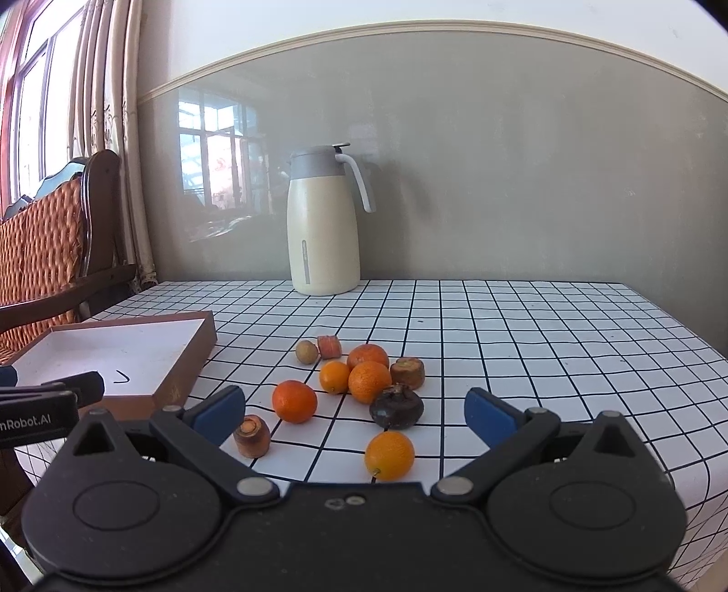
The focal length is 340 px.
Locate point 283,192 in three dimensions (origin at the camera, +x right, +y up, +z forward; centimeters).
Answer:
(-18.1, 23.5, 73.3)

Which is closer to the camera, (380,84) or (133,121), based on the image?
(380,84)

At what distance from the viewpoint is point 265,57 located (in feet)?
2.105

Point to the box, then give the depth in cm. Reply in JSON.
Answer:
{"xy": [182, 369], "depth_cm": 32.2}

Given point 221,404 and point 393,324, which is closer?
point 221,404

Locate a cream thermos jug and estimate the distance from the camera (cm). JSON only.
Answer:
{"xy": [323, 227], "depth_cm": 59.4}

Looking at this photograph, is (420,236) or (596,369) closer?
(596,369)

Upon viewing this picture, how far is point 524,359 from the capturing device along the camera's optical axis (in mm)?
365

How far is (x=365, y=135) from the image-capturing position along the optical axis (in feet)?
2.175

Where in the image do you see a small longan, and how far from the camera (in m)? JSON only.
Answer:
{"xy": [306, 352], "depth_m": 0.382}

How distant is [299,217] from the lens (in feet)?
1.960

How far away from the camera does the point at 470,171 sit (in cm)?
64.1

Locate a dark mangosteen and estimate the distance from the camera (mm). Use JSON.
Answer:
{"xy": [397, 407], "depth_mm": 267}

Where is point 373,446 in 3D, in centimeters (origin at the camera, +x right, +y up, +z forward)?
(0.7, -10.2, 21.7)

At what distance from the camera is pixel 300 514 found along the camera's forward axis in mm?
48

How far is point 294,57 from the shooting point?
2.073 feet

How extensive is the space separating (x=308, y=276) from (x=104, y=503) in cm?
58.7

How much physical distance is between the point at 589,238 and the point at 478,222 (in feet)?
0.856

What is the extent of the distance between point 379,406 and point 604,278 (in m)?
0.656

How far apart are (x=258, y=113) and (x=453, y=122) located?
439 mm

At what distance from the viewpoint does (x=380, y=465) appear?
0.676ft
